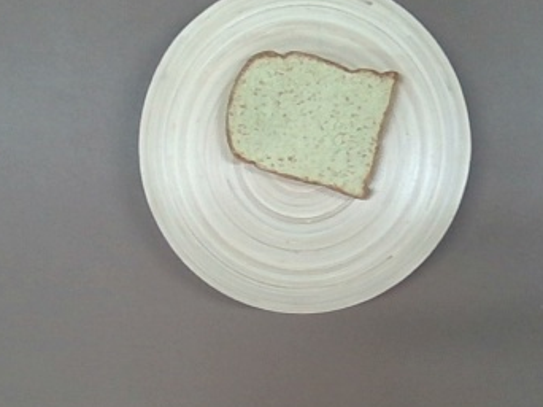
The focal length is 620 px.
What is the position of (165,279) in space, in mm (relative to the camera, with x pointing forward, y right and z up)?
(624, -108, -78)

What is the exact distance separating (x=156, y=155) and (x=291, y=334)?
0.736 feet

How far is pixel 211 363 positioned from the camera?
0.627m

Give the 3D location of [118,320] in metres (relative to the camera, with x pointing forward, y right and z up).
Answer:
(0.626, -0.159, -0.121)

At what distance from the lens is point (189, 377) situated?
0.628 m

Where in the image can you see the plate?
[229,212]

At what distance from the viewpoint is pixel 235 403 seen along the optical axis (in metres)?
0.629

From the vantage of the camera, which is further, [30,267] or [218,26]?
[30,267]

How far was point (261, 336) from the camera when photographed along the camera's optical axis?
2.053 feet

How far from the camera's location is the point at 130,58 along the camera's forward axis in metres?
0.612

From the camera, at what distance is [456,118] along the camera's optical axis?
0.565 meters

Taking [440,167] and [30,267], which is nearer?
[440,167]

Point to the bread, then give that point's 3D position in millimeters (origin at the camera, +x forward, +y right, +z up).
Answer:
[310, 124], at (578, 35, 70)

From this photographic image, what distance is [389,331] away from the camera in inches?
24.49

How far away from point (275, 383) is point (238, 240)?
0.517ft

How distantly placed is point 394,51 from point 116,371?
16.39 inches

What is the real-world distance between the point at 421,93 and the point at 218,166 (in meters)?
0.199

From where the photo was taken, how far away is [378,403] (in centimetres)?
62.5
